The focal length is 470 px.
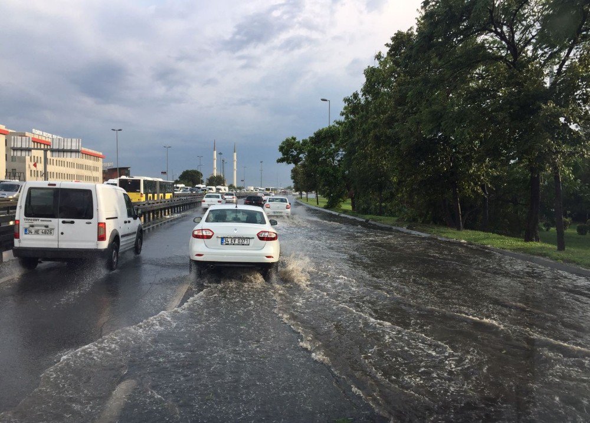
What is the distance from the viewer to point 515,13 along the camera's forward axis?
1752 centimetres

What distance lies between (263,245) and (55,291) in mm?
3761

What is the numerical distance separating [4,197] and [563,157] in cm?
2676

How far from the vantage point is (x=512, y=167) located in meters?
22.4

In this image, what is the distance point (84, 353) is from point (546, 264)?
11.9 m

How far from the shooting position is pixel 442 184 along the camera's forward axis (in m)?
24.8

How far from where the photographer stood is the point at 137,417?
3473 mm

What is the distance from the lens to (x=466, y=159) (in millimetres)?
22609

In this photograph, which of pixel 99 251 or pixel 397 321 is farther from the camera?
pixel 99 251

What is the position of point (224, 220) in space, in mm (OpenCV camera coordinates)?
(-1479, 180, 9938)

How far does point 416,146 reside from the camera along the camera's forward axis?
73.5 ft

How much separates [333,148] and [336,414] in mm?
47856

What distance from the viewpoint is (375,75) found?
111 ft

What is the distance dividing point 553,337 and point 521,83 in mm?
12430

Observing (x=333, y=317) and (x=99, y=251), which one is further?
(x=99, y=251)

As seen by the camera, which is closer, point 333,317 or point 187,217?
point 333,317

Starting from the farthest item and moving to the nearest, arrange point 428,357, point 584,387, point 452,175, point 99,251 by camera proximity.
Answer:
point 452,175
point 99,251
point 428,357
point 584,387

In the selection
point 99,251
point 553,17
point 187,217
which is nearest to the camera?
point 99,251

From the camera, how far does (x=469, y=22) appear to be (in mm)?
17344

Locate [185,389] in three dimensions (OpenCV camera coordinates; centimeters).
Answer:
(-92, 150, 399)

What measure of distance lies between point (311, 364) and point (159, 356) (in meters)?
1.53

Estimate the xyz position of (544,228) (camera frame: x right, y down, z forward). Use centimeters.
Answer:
(3152, 220, 5975)

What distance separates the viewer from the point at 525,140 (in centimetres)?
1482
